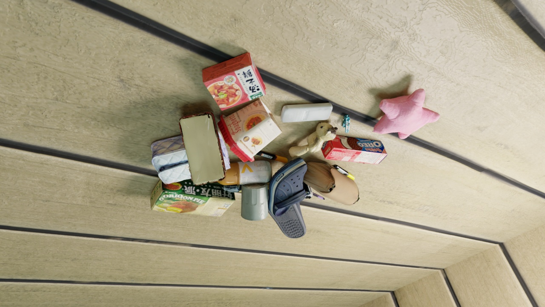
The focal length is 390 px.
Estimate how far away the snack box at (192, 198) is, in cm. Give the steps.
Opposite edges: (151, 193), (234, 200)
True span ≈ 26.3 cm
Span in pixels = √((234 - 151)² + (200 - 193)²) = 83 px
Distance from the camera = focal length · true span / span in pixels = 390 · 26.3 / 83 = 123.6 cm
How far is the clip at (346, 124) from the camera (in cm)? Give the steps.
Opposite edges: (347, 114), (345, 132)
True span ≈ 5.2 cm
Span in pixels = √((347 - 345)² + (132 - 114)²) = 18 px
Distance from the camera = focal length · true span / span in pixels = 390 · 5.2 / 18 = 112.7 cm
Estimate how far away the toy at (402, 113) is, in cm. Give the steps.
Opposite edges: (373, 129), (424, 99)
True span ≈ 16.4 cm
Span in pixels = √((424 - 373)² + (129 - 99)²) = 59 px
Distance from the camera = focal length · true span / span in pixels = 390 · 16.4 / 59 = 108.4 cm
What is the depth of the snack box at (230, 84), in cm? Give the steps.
Opposite edges: (208, 91), (259, 71)
True span ≈ 12.2 cm
Span in pixels = √((259 - 208)² + (91 - 71)²) = 55 px
Distance from the camera = focal length · true span / span in pixels = 390 · 12.2 / 55 = 86.5 cm
